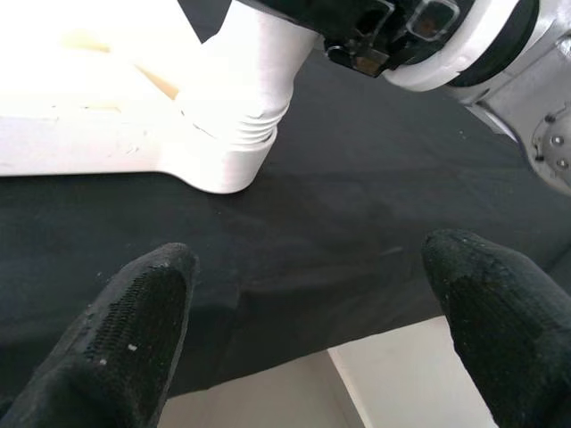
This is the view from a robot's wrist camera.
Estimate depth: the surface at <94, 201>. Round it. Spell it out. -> eight inches
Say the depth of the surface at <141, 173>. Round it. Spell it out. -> nine inches
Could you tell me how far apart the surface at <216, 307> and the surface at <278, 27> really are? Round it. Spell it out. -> five inches
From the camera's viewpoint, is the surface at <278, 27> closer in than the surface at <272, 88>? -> yes
